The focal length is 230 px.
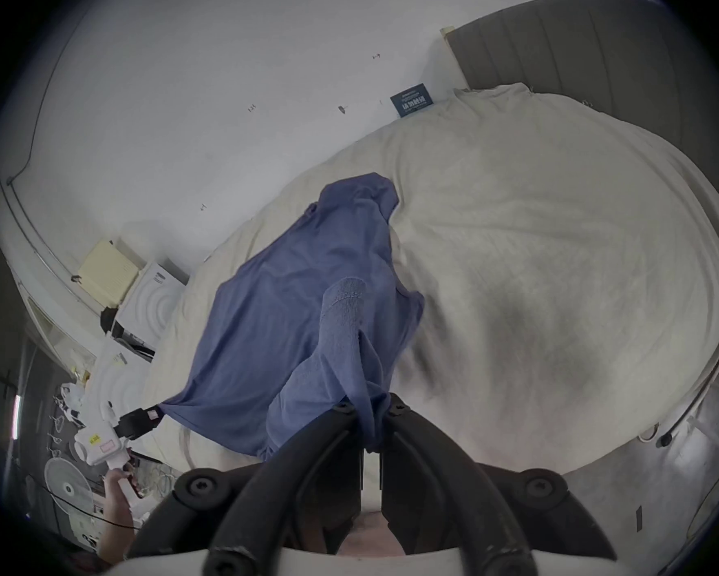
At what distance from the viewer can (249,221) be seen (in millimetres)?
1091

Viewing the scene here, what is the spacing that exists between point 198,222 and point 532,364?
66.12 inches

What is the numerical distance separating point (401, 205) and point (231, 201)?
1196 millimetres

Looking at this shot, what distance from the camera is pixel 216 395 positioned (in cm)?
35.2

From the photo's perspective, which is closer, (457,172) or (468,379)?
(468,379)

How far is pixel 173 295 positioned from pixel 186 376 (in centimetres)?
117.3

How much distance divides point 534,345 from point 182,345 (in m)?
0.949

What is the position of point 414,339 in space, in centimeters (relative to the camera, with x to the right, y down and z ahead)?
(5.7, 5.4, 23.2)

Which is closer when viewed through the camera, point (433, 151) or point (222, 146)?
point (433, 151)

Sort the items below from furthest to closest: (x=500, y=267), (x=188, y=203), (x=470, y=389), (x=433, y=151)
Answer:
(x=188, y=203) → (x=433, y=151) → (x=500, y=267) → (x=470, y=389)

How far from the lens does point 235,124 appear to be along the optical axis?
0.864 meters

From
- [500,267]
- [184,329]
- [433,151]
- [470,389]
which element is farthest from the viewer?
[184,329]

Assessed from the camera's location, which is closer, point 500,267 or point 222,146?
point 500,267

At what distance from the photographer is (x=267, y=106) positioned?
0.828 m

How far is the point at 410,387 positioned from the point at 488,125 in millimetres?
541

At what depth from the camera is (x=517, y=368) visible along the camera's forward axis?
0.158 meters

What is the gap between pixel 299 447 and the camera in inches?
2.47

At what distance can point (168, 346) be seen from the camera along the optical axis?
79.8cm

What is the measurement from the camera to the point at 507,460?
0.121 metres

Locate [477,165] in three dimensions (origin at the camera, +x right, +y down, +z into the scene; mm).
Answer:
(201, -214, 331)

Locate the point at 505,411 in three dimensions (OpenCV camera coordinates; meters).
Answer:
(0.118, 0.100, 0.146)

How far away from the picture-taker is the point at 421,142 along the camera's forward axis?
1.668 feet

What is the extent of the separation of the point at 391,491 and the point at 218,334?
0.535 m
